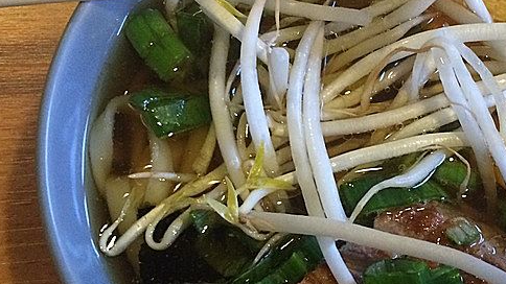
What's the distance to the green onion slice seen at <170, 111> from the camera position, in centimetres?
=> 25.2 cm
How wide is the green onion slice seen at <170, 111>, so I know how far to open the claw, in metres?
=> 0.012 m
